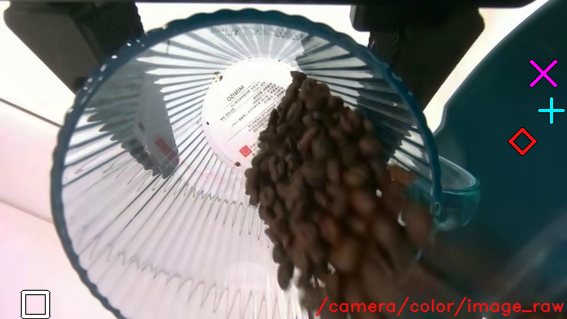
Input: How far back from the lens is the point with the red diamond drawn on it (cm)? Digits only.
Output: 13.6
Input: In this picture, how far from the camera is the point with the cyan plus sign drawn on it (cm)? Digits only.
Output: 12.6
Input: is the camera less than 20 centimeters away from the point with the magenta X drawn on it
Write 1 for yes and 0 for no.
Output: 1
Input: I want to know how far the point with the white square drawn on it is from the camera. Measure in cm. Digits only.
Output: 24.1
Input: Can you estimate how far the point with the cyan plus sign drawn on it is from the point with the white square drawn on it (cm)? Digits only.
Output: 37.7
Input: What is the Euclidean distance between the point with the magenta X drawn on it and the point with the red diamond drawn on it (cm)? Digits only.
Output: 3.2
